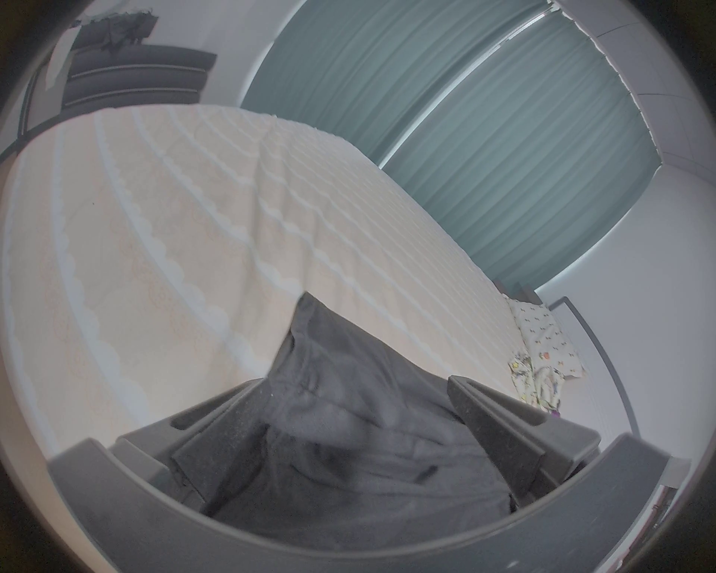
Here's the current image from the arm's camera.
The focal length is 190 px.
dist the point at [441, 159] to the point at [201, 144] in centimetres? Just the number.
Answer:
150.3
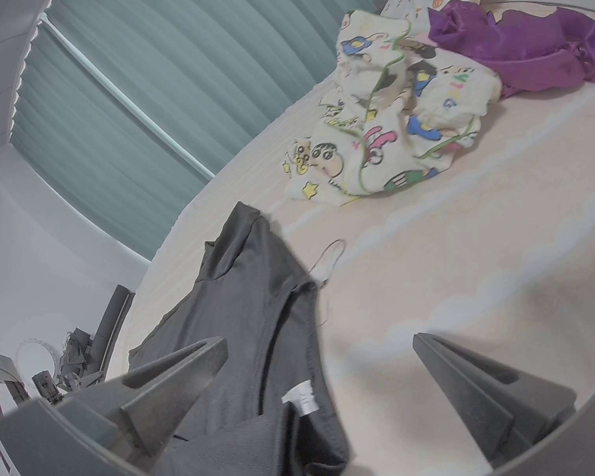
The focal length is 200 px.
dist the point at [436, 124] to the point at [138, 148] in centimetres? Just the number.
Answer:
200.4
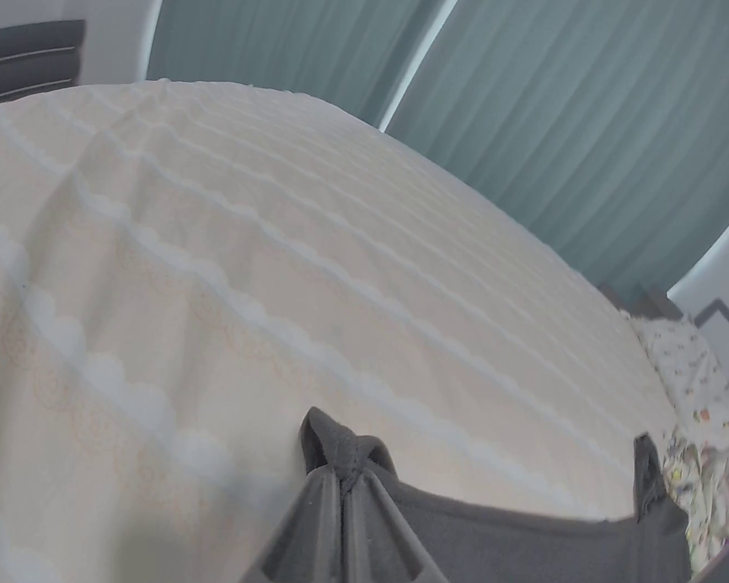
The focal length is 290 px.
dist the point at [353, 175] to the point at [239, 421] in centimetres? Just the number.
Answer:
39.2
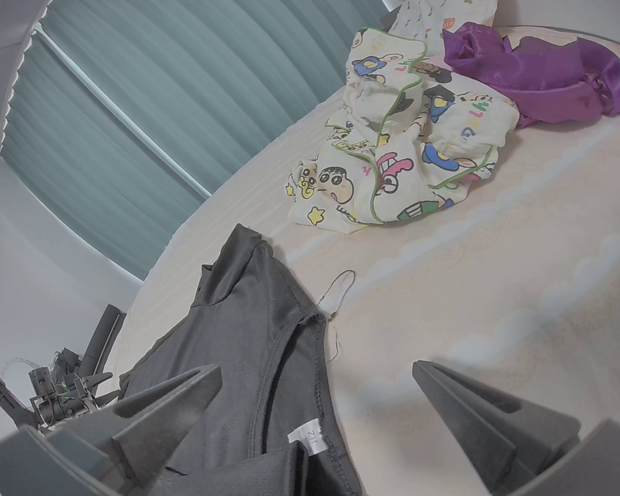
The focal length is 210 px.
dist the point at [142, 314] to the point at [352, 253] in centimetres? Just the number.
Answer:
80.6
